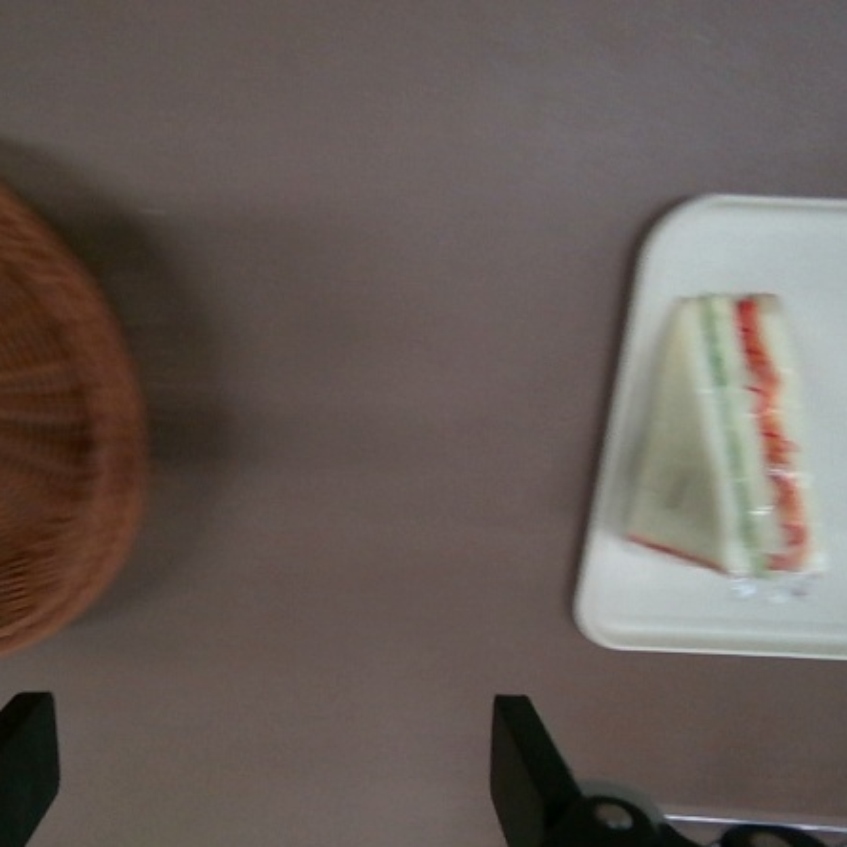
The width across the sandwich at pixel (727, 464) works out to 8.5 cm.
The sandwich at pixel (727, 464) has a depth from the camera of 33.2 cm.
